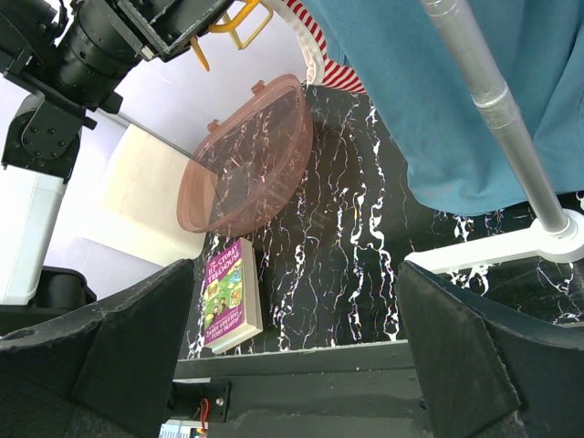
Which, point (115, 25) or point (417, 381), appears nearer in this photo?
point (115, 25)

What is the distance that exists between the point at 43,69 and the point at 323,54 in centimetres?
27.5

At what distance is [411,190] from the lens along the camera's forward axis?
556 mm

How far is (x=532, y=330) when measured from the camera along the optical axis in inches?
2.93

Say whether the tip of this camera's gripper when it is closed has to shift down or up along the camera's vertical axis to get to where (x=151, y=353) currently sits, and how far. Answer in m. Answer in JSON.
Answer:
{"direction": "down", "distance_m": 0.020}

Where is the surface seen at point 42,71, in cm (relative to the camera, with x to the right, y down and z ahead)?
(-23.1, -13.8, 32.2)

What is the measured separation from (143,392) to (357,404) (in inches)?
18.24

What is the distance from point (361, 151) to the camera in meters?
0.706

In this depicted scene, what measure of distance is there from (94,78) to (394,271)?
0.454m

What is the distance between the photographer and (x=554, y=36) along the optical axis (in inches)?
12.95

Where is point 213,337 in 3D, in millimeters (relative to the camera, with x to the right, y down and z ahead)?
(-164, 226, 706)

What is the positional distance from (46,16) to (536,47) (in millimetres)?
445

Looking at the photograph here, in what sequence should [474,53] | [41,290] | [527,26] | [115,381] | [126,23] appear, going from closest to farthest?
[115,381]
[474,53]
[126,23]
[527,26]
[41,290]

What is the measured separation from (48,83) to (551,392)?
41.5cm

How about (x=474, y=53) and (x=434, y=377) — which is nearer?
(x=434, y=377)

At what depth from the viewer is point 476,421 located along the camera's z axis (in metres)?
0.083

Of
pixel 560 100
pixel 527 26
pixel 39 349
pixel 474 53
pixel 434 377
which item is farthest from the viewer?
pixel 560 100

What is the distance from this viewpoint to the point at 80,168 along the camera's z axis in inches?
38.97

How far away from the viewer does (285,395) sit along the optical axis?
1.922 ft

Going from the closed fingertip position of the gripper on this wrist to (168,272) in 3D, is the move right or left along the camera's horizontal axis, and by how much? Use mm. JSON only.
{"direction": "left", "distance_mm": 43}

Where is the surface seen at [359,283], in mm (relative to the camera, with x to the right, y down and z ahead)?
(104, 98, 580)

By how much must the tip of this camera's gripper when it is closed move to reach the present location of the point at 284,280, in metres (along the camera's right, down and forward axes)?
(-0.021, 0.094, 0.554)

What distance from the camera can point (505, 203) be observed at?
0.464 m

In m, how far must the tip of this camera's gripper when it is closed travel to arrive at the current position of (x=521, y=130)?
0.236

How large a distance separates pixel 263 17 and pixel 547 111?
66.1 cm

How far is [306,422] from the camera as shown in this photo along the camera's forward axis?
539mm
